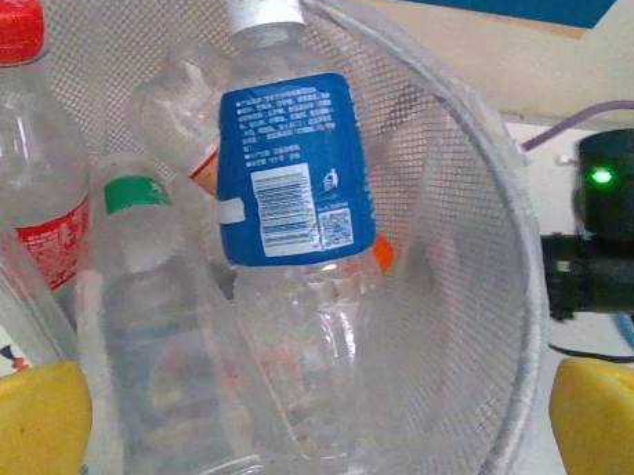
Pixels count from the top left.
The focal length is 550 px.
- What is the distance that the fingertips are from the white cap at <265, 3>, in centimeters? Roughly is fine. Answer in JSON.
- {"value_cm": 16}
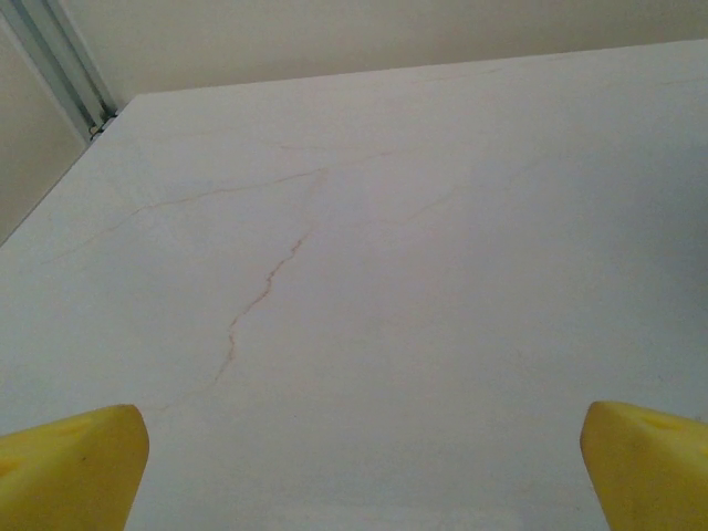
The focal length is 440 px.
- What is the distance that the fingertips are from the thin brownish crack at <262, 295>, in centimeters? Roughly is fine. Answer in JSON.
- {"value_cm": 14}
